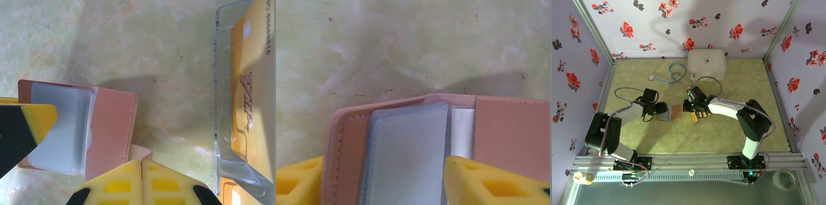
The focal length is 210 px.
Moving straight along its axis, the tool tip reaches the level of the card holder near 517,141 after 2.1 centimetres.
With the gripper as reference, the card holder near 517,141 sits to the right.
